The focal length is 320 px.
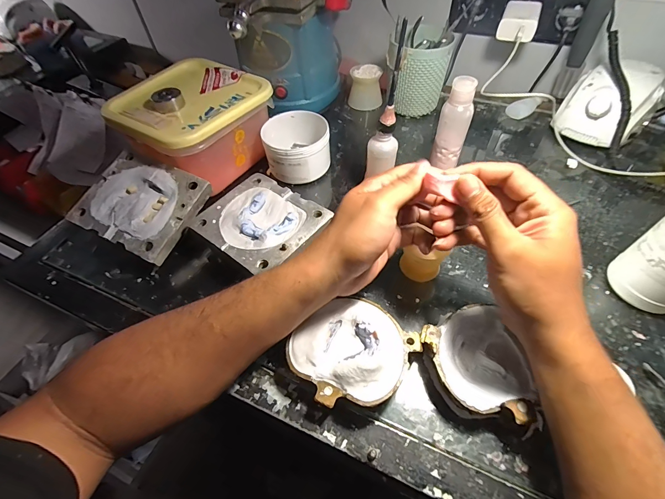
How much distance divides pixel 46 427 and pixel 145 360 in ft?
0.242

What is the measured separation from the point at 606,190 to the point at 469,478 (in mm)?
412

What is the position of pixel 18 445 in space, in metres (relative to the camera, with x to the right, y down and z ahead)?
(-0.201, 0.125, 0.206)

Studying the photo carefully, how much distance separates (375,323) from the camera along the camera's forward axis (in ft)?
0.960

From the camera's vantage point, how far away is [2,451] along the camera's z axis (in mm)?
201

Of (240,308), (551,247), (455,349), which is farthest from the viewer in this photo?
(455,349)

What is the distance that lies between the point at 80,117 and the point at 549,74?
35.62 inches

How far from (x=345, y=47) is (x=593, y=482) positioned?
77.7 cm

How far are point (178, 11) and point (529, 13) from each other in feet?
2.740

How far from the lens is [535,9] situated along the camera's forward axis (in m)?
0.494

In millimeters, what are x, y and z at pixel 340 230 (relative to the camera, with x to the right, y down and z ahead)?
(6, -14, 248)

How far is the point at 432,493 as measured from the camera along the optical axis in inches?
9.70

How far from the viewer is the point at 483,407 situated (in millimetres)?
252

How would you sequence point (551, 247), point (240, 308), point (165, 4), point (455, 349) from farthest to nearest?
point (165, 4), point (455, 349), point (240, 308), point (551, 247)

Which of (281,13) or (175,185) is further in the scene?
(281,13)

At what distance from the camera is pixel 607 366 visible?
20.3cm

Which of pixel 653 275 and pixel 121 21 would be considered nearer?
pixel 653 275

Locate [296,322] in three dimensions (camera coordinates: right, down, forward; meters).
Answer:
(-0.031, 0.063, 0.276)

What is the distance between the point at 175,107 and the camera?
0.412 m

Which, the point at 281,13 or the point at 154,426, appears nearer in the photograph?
the point at 154,426

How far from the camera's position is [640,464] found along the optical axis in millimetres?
183

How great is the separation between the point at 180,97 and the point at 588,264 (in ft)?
1.749

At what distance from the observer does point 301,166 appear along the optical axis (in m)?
0.430
